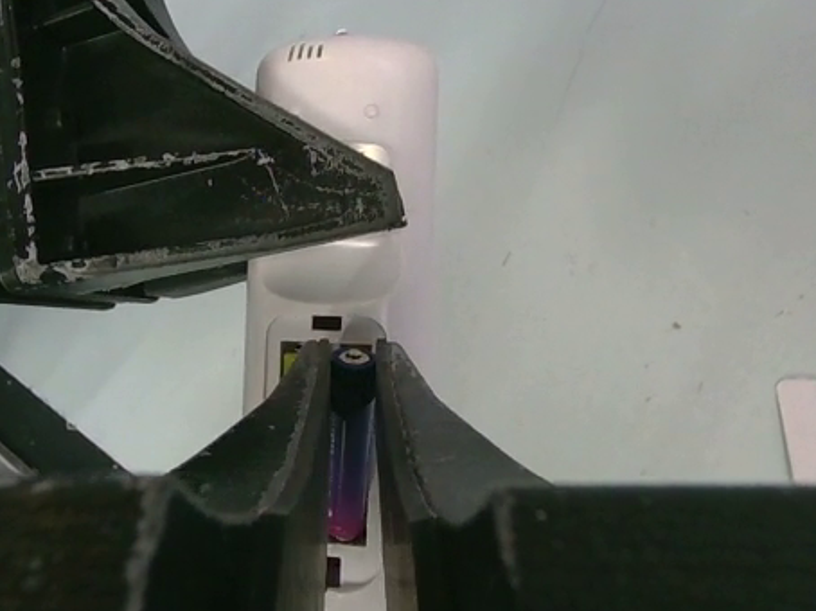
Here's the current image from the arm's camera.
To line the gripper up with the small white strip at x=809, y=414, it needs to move 24.0 cm right.
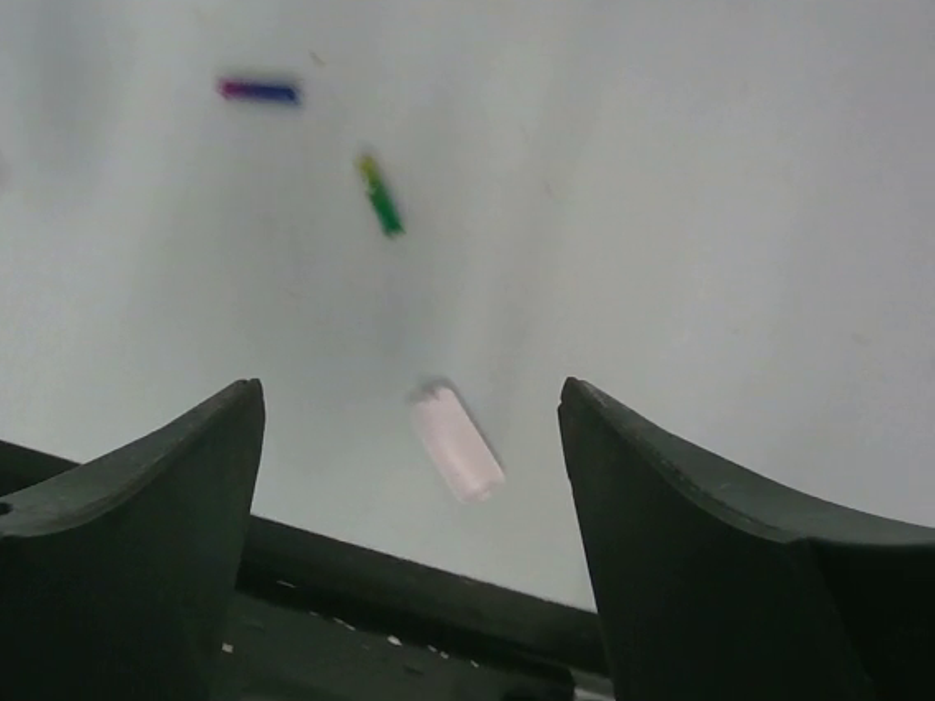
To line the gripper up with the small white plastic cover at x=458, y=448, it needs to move 2.4 cm right.
